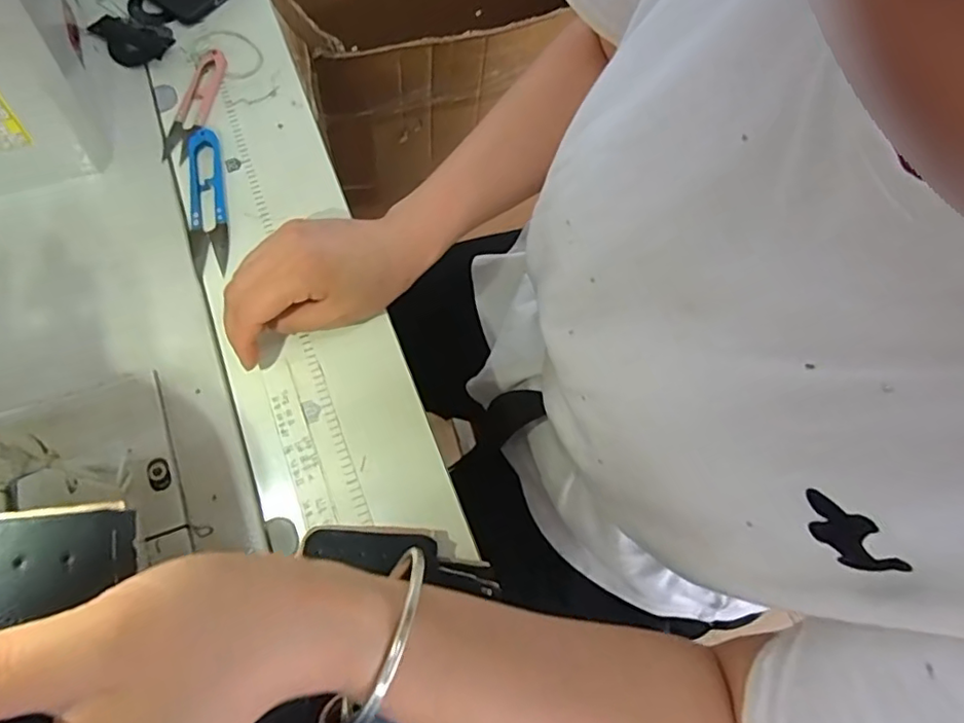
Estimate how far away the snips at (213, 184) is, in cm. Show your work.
Edge pixels: (211, 129), (220, 275)
Actual size: about 10.5 cm
Size in pixels = sqrt((220 - 211)^2 + (275 - 129)^2) = 146 px
Focal length: about 590 px
Distance from the camera = focal length * actual size / size in pixels = 590 * 10.5 / 146 = 42.4 cm
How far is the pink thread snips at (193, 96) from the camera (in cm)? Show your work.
Edge pixels: (216, 49), (168, 160)
Actual size: about 9.4 cm
Size in pixels = sqrt((216 - 168)^2 + (160 - 49)^2) = 121 px
Distance from the camera = focal length * actual size / size in pixels = 590 * 9.4 / 121 = 45.8 cm
